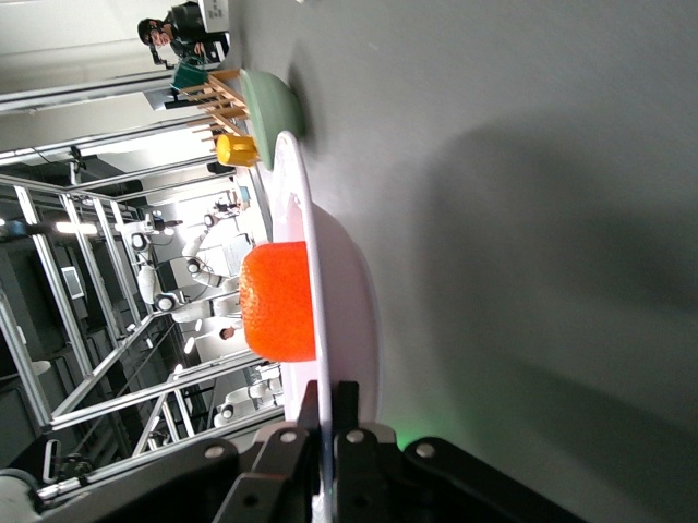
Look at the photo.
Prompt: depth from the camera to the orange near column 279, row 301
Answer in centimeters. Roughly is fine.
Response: I'd say 20 cm.

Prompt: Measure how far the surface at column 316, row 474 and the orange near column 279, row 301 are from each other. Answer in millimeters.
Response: My estimate is 84 mm.

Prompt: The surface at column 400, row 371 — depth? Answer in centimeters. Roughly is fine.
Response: I'd estimate 42 cm.

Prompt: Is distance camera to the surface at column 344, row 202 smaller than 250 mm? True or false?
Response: false

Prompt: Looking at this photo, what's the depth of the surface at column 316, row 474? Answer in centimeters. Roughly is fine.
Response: Around 13 cm.

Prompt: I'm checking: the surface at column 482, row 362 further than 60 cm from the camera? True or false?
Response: false

